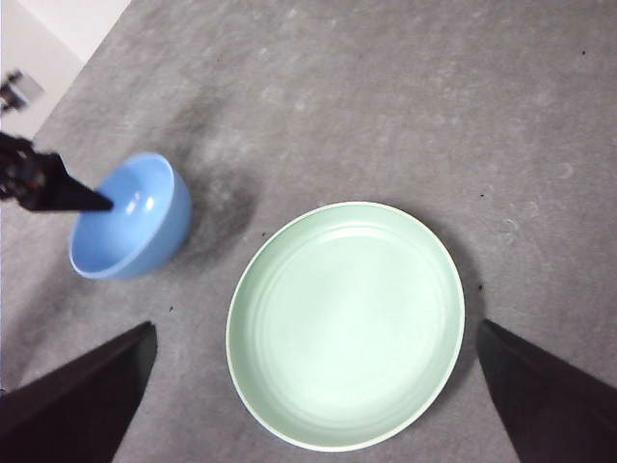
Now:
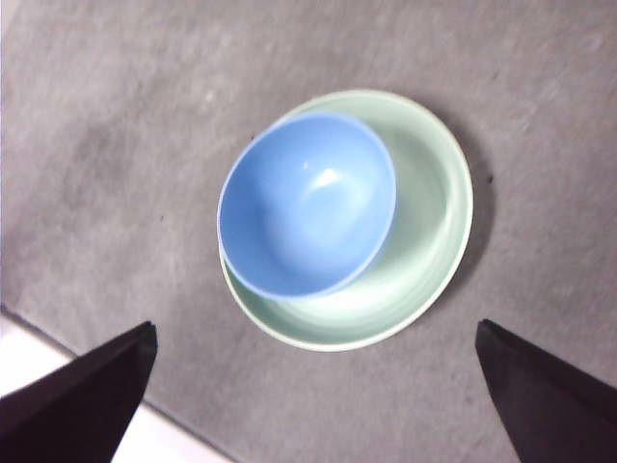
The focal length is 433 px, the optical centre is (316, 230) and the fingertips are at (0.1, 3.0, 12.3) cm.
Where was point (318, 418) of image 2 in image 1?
out of view
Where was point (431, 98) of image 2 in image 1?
[426, 210]
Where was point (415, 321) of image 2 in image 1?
[412, 424]
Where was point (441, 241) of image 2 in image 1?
[435, 350]
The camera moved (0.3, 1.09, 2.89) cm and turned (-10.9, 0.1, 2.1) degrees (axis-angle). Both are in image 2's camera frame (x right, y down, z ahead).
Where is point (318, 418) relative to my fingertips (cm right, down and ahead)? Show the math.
Match in image 1: out of view, so can't triangulate
Depth ≈ 30.8 cm
Right of the camera = (x − centre x) × depth ÷ focal length = (318 − 316) × 30.8 ÷ 433 = 0.1 cm
Down from the camera = (y − centre y) × depth ÷ focal length = (418 − 230) × 30.8 ÷ 433 = 13.4 cm
From the fingertips = (right, down, depth) − fingertips = (0.1, 13.4, 30.8) − (0.1, 3.0, 12.3) = (0.0, 10.4, 18.5) cm
If I closed now, would that point be between the fingertips? no
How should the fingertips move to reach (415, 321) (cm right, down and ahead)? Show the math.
Match in image 1: (412, 424)
Lens distortion: small
Without the rotation = (412, 424) rotated by (10.9, -0.1, -2.1) degrees = (410, 328)
Parallax in y = 328 − 321 = 7 px, too small to triangulate
Depth ≈ 29.8 cm
Right of the camera = (x − centre x) × depth ÷ focal length = (415 − 316) × 29.8 ÷ 433 = 6.8 cm
Down from the camera = (y − centre y) × depth ÷ focal length = (321 − 230) × 29.8 ÷ 433 = 6.3 cm
From the fingertips = (right, down, depth) − fingertips = (6.8, 6.3, 29.8) − (0.1, 3.0, 12.3) = (6.7, 3.3, 17.5) cm
If I closed now, would that point be between the fingertips? no
